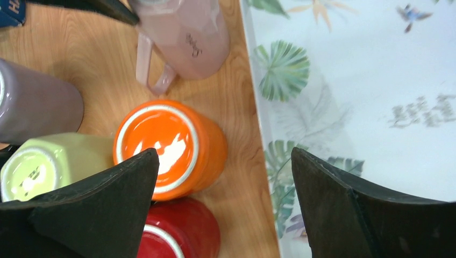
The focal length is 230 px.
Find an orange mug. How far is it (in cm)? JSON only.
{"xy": [163, 126], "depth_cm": 18.6}
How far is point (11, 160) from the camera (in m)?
0.17
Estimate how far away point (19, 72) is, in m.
0.23
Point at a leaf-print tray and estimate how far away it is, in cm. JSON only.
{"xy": [354, 58], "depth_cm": 24.5}
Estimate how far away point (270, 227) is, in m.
0.24
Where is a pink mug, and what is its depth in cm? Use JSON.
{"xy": [183, 26], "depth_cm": 18.8}
